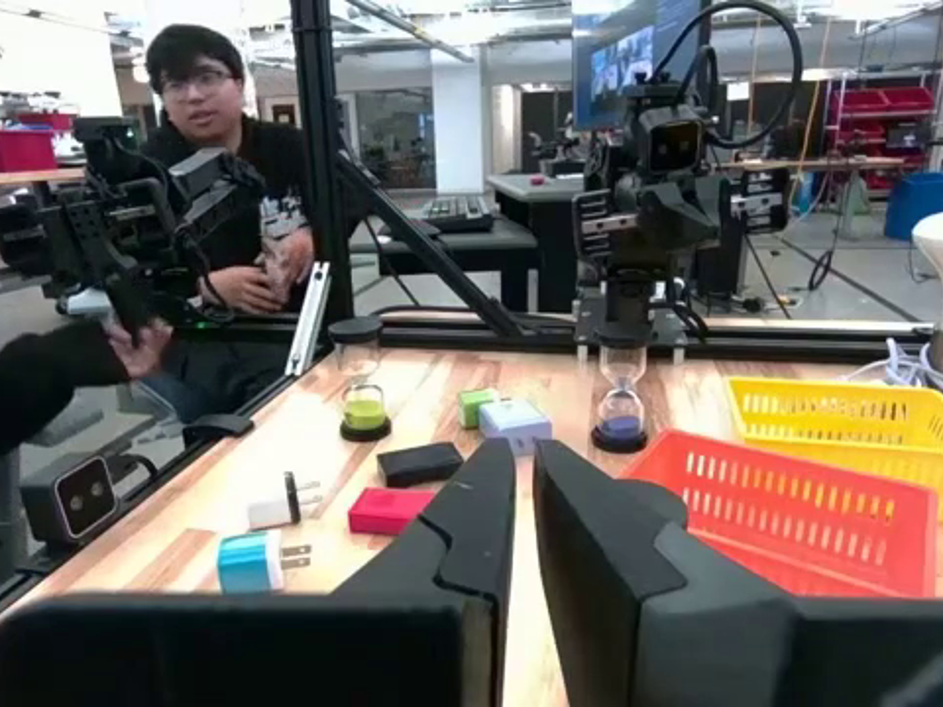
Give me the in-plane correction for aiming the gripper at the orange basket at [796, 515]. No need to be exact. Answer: 0.20 metres to the right, 0.18 metres down
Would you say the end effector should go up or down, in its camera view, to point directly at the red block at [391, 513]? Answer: Down
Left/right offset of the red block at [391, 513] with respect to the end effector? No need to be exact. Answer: 0.06 metres to the left
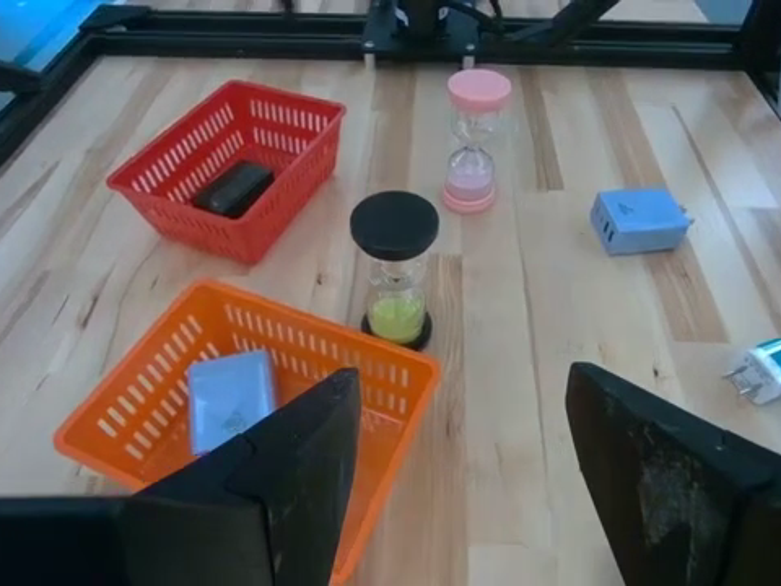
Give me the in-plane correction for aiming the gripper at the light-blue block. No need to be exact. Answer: 0.11 metres to the left, 0.09 metres down
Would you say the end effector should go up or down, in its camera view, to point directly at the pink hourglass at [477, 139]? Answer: Up
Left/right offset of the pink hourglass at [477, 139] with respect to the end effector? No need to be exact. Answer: 0.03 metres to the right
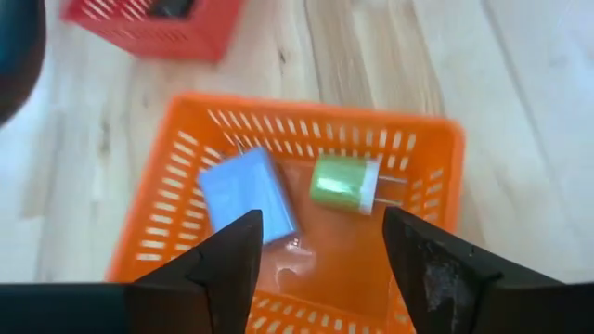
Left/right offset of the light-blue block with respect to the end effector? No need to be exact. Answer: 0.04 metres to the left
